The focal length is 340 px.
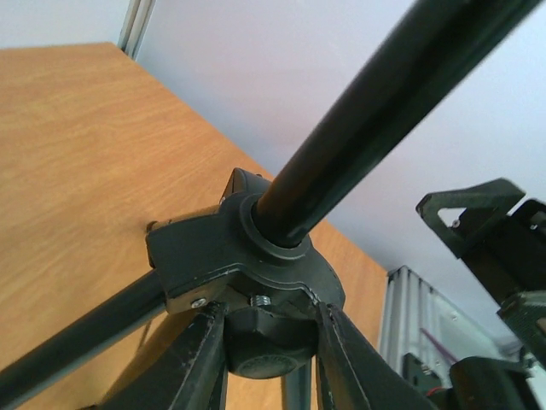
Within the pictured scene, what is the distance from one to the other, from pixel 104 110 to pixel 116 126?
0.036 m

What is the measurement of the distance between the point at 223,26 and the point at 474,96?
0.441 metres

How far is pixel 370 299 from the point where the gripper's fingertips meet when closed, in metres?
0.514

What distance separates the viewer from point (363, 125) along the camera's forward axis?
0.102 m

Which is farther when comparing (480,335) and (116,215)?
(480,335)

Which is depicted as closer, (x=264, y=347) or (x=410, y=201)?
(x=264, y=347)

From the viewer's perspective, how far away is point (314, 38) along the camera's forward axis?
56.2cm

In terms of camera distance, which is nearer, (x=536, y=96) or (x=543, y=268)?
(x=543, y=268)

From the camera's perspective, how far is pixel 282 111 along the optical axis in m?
0.635

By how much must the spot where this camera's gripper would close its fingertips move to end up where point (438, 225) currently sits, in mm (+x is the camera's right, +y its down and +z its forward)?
(116, -18, 135)

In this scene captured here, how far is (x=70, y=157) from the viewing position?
1.371ft

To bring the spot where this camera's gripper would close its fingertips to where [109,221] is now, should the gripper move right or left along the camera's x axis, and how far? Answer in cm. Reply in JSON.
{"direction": "left", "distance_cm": 18.9}

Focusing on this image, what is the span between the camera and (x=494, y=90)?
505 mm

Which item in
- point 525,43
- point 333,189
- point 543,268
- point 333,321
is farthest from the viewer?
point 525,43

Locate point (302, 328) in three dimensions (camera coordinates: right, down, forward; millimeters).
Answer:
(8, 33, 87)

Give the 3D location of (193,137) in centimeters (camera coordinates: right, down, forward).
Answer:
(-13.6, -11.3, 58.7)

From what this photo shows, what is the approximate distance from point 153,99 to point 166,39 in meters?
0.145

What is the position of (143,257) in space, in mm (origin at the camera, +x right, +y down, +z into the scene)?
(-146, 63, 384)

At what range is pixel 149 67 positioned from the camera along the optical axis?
2.267 ft

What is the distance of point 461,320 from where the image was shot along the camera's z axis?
66.2 centimetres

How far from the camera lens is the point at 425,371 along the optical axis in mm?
499

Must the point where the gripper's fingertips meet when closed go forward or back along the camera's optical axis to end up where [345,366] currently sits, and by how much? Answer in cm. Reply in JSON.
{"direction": "back", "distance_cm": 3.0}

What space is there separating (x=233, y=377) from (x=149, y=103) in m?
0.459

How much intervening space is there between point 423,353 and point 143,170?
0.522 meters

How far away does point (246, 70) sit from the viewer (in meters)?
0.625

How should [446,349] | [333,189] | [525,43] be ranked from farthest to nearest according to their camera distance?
1. [446,349]
2. [525,43]
3. [333,189]

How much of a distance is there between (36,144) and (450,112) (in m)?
0.599
